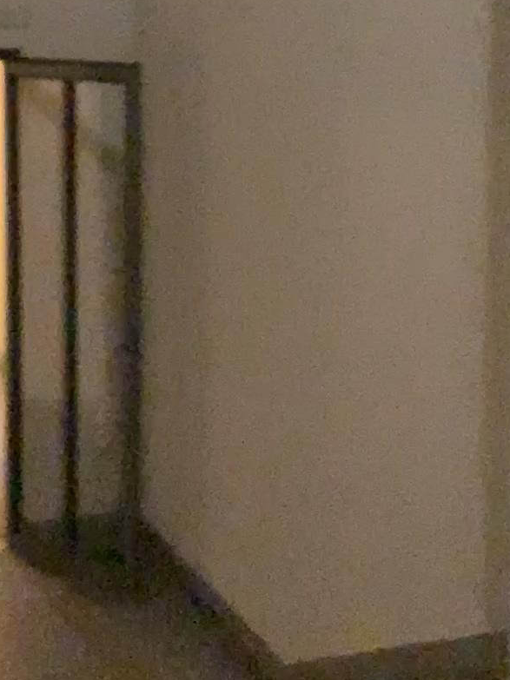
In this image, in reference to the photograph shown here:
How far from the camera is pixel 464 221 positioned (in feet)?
11.9

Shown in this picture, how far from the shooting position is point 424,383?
3923 millimetres

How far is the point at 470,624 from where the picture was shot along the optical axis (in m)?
3.81

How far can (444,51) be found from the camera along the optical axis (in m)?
3.64

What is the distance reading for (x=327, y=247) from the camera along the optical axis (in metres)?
4.45

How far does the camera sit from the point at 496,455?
358 cm

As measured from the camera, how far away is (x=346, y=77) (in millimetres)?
4208
